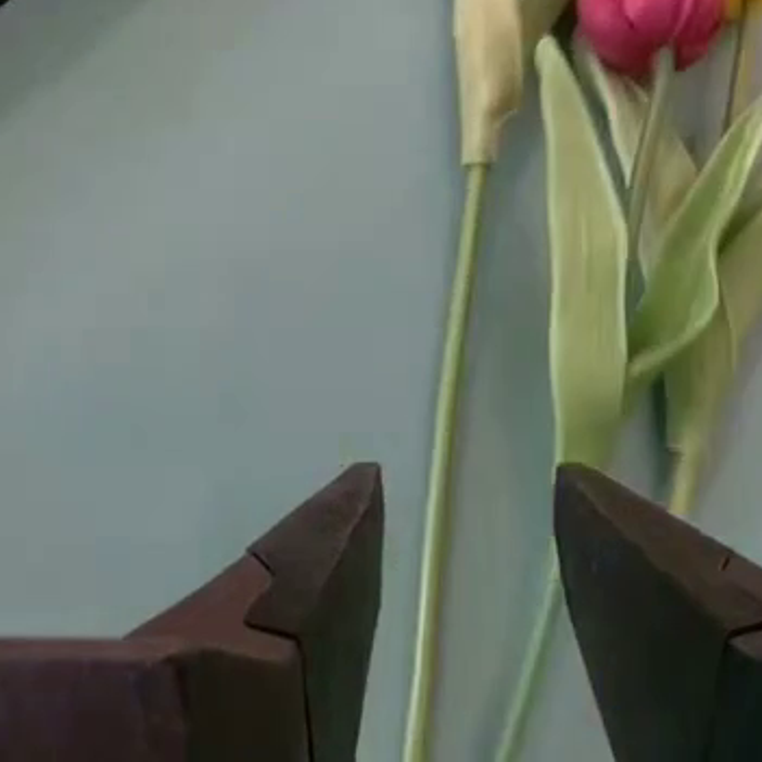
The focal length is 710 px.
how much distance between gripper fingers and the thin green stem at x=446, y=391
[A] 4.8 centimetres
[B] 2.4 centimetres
[A]

